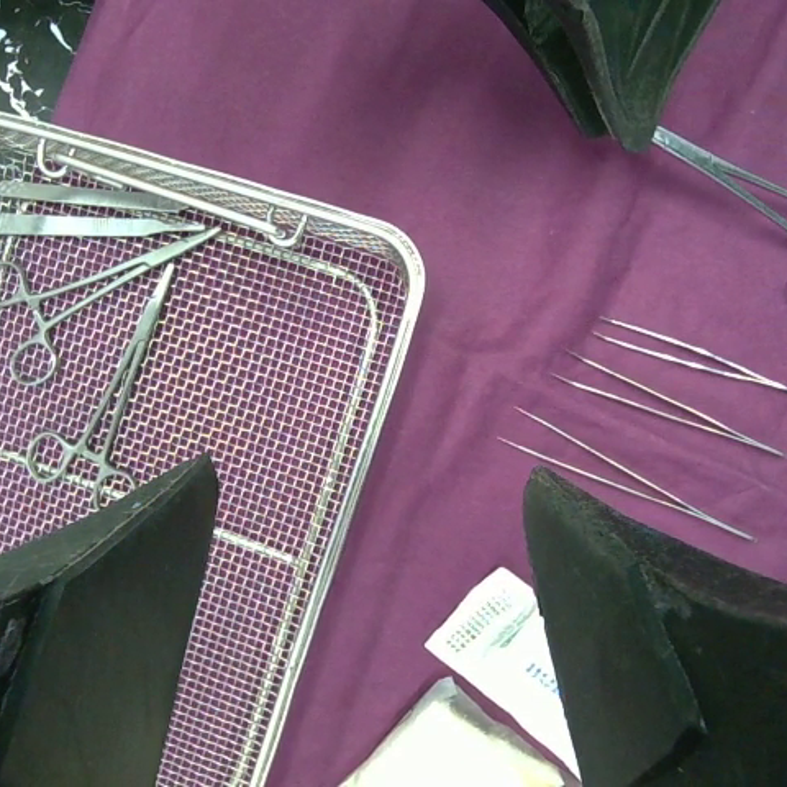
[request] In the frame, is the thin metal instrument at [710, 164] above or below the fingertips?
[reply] above
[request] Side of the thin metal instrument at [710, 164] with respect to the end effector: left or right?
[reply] right
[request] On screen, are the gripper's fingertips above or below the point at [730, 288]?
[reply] below
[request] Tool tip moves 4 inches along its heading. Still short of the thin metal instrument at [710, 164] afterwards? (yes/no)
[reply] yes
